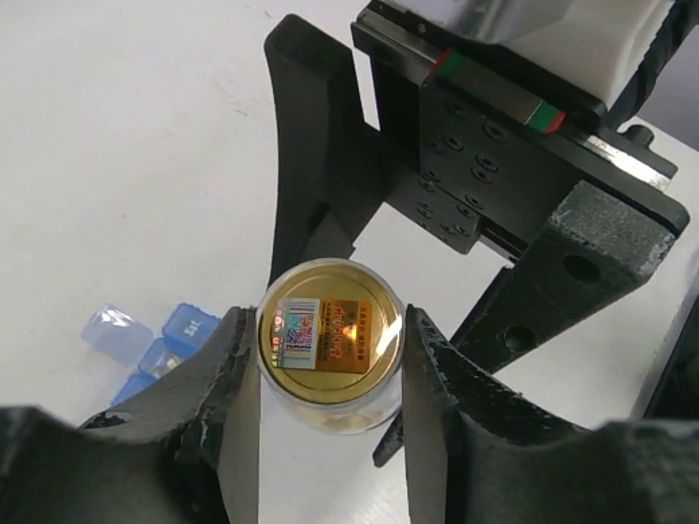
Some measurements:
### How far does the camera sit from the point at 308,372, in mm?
132 mm

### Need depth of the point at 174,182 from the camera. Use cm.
44.5 cm

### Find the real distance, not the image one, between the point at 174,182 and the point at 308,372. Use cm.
35.6 cm

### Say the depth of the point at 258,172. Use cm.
46.1 cm

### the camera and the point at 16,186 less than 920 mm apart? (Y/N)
Y

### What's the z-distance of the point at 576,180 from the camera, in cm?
11.0 cm

